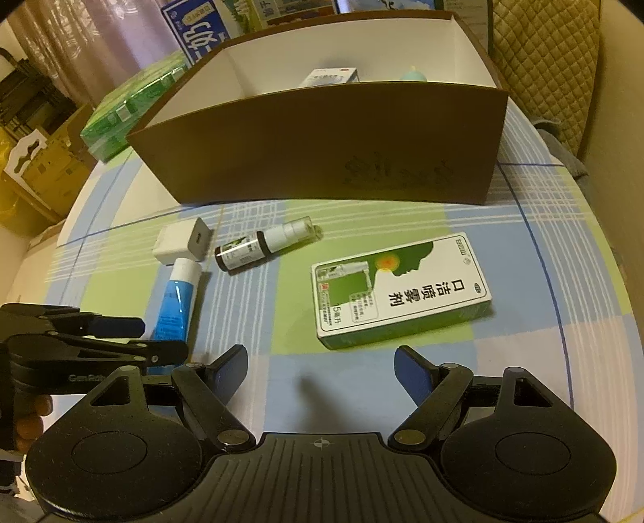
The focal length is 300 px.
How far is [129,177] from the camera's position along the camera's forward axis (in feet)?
1.389

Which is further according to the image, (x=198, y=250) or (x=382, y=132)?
(x=198, y=250)

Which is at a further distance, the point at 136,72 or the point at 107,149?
the point at 136,72

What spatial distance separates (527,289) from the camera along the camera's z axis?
19.1cm

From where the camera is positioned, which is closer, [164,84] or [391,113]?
[391,113]

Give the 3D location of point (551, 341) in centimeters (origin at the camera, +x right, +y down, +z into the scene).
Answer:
(16.6, 4.6, 16.8)

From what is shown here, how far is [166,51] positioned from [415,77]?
1530 mm

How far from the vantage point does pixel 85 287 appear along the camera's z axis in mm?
323

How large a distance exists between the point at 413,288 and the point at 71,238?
55.5 centimetres

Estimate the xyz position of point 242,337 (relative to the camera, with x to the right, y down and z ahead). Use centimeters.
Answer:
(-6.2, 4.8, 23.2)

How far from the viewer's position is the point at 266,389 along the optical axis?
20.7 cm

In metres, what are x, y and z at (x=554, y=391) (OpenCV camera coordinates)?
(0.161, 0.078, 0.150)

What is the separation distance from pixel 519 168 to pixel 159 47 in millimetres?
1662

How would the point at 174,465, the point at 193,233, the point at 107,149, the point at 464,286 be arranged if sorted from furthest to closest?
the point at 107,149 > the point at 193,233 > the point at 464,286 > the point at 174,465

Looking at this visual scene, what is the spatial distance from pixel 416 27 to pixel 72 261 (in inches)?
24.04

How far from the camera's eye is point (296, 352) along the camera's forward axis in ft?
0.710

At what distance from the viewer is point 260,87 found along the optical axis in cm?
41.1

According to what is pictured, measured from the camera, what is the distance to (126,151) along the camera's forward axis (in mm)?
484

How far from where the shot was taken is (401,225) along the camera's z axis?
0.812 feet

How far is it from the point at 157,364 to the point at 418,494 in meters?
0.192

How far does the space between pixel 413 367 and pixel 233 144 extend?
22.3cm

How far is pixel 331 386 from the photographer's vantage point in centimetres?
19.7

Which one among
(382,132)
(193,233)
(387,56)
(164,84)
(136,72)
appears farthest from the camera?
(136,72)
